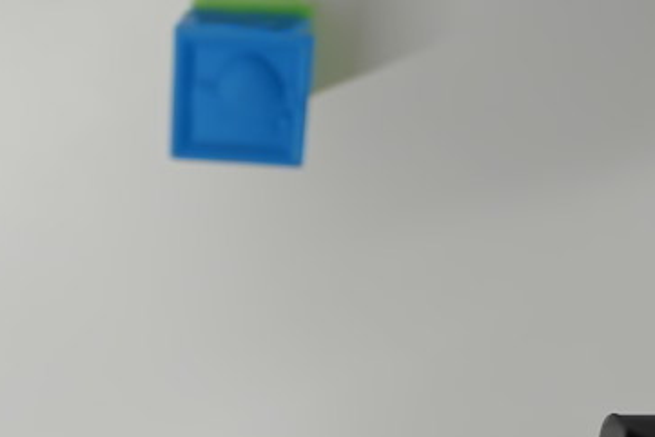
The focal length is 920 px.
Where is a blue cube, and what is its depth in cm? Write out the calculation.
Location: (244, 62)
Opposite edges: (175, 84), (309, 92)
Apparent size = sqrt((309 - 175)^2 + (92 - 84)^2) = 134 px
True size: about 5.3 cm
Distance from the camera = focal length * true size / apparent size = 920 * 5.3 / 134 = 36.4 cm
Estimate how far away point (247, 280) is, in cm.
49.3
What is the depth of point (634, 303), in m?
0.497
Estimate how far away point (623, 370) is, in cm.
50.8
